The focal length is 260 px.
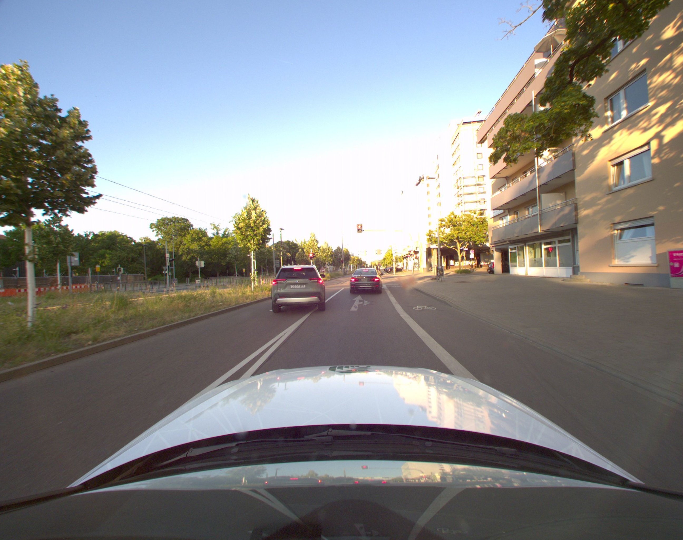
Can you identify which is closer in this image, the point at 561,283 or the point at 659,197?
the point at 659,197

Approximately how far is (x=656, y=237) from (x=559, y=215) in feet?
16.9

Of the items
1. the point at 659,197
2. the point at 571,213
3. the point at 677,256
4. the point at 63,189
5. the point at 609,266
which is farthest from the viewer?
the point at 571,213

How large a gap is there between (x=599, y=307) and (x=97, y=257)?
225 feet

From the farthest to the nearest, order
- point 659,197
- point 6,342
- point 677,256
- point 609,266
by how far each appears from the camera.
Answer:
point 609,266, point 659,197, point 677,256, point 6,342

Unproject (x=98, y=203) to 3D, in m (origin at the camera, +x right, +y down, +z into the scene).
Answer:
(-6.59, -1.69, 6.79)

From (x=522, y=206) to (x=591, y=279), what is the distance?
9.92 m

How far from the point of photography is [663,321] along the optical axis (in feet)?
17.2

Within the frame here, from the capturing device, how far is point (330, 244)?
45.2 meters

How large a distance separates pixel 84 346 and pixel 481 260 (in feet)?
197

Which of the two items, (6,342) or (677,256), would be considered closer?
(6,342)

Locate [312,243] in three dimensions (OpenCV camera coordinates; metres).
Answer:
(-4.76, -3.46, 35.85)

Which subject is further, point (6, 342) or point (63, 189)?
point (63, 189)

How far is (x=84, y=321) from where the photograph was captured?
20.7 ft

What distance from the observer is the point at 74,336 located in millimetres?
5591

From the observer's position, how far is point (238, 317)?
7.97 m

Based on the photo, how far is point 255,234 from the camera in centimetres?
1599

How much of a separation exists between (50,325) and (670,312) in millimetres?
14483

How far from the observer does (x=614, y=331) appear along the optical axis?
4943mm

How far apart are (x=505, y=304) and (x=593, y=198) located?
8.63 meters

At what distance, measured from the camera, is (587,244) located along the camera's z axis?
1265cm

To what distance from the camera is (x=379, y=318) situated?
7513 millimetres

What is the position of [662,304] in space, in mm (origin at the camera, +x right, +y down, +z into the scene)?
(8096, 912, 6542)
